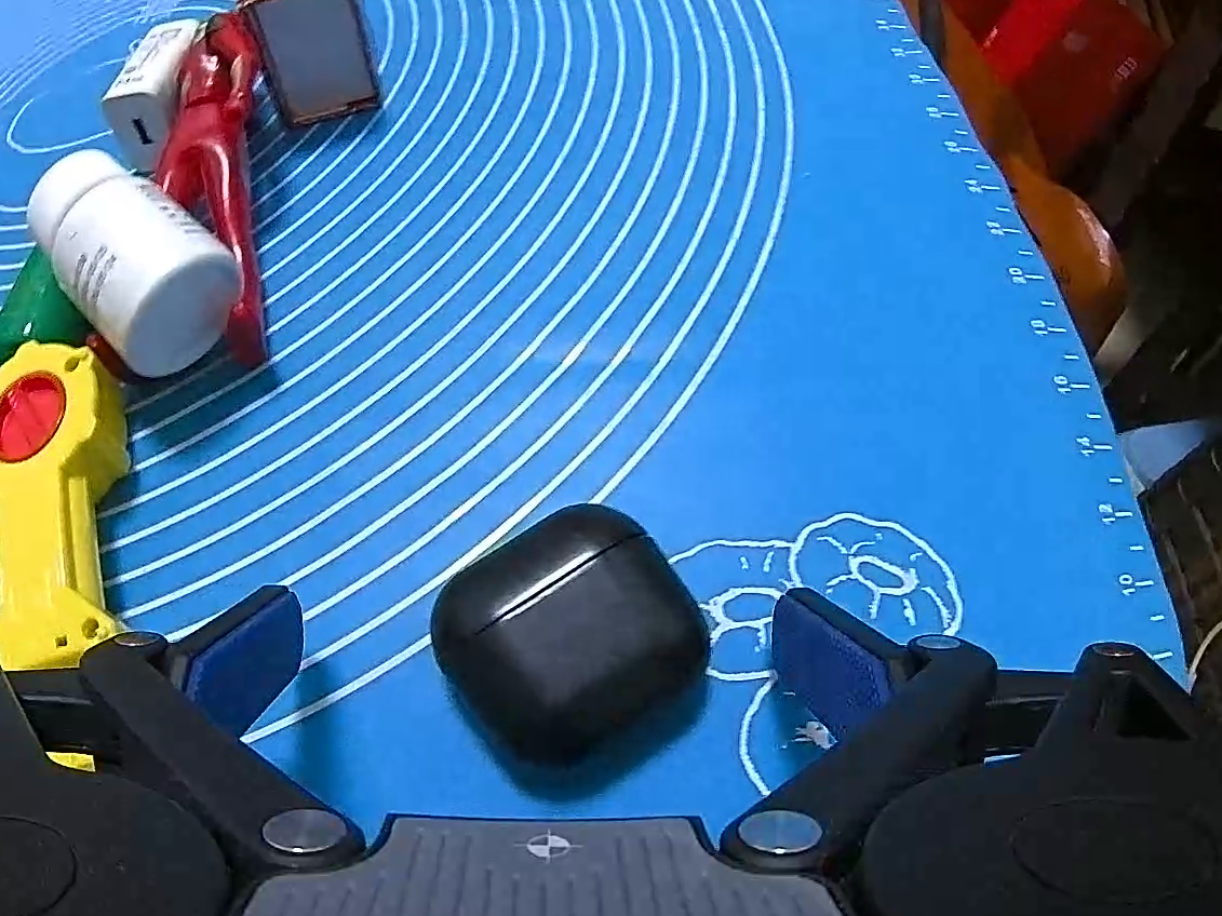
The black case at (x=571, y=631): how wide (inches)? Leave out the unit.
1.8
Range to the blue mat at (x=661, y=192) (inches)? Leave out the unit.
9.1
How far does the camera sit from the black case at (x=571, y=631) (inches)? Leave out the unit.
5.6
